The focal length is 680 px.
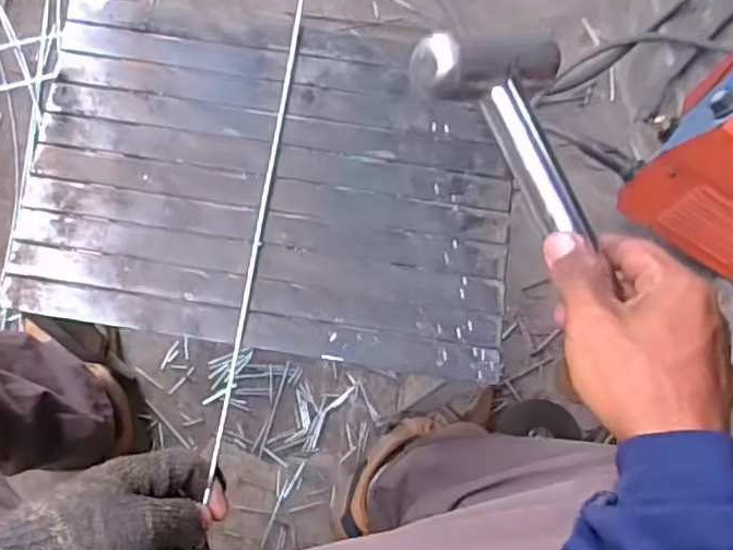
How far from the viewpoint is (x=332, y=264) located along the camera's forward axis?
1.597 ft

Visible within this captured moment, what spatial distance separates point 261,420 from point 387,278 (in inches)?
15.88

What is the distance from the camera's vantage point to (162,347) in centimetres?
84.4

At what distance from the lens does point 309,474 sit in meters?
0.807

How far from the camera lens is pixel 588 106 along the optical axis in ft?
3.365

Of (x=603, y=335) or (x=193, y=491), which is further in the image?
(x=193, y=491)

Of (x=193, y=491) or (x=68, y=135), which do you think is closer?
(x=193, y=491)

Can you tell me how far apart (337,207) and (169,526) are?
25.0cm

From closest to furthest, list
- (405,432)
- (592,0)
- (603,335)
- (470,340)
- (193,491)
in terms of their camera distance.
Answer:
(603,335) < (193,491) < (470,340) < (405,432) < (592,0)

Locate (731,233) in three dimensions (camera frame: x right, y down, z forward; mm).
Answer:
(373, -38, 801)

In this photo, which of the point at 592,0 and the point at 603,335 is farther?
the point at 592,0

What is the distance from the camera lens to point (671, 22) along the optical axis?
3.121 ft

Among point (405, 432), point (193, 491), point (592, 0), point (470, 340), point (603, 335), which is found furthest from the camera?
point (592, 0)

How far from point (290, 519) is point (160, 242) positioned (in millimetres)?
449

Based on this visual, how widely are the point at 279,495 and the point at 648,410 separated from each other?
54.8 centimetres

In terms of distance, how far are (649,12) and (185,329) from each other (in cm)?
77.4

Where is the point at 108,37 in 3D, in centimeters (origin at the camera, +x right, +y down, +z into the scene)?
(-19.8, -17.8, 51.1)

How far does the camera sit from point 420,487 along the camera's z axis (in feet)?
2.101

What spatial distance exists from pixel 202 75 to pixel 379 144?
0.142 m

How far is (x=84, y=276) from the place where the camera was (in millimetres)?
453

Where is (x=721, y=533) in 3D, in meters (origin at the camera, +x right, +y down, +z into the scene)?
(0.148, 0.111, 0.310)

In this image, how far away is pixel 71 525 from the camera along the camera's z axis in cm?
32.6

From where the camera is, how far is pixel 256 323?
0.462 meters
